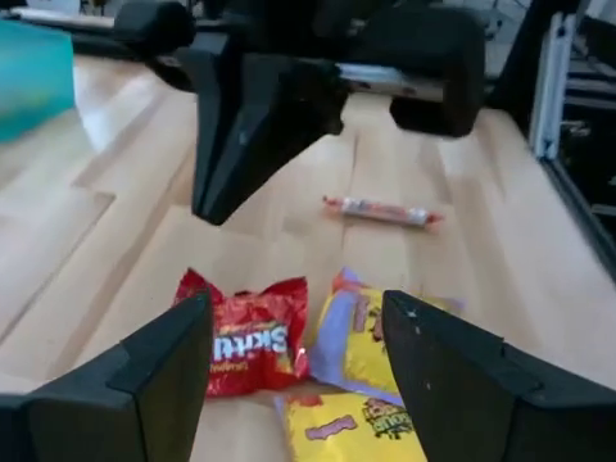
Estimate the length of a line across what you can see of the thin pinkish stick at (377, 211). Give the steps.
Physical span ≈ 8.8 cm
Edge pixels: (324, 203), (438, 221)
Span in pixels = √((438 - 324)² + (221 - 203)²) = 115 px
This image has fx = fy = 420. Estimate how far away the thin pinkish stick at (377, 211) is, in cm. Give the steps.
Distance from the camera = focal length × physical span / span in pixels = 420 × 8.8 / 115 = 32.1 cm
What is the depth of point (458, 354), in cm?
7.2
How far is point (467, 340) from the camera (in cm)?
7.5
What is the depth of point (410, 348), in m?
0.09
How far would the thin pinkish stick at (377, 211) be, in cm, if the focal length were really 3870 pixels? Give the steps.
Distance from the camera = focal length × physical span / span in pixels = 3870 × 8.8 / 115 = 296.1 cm
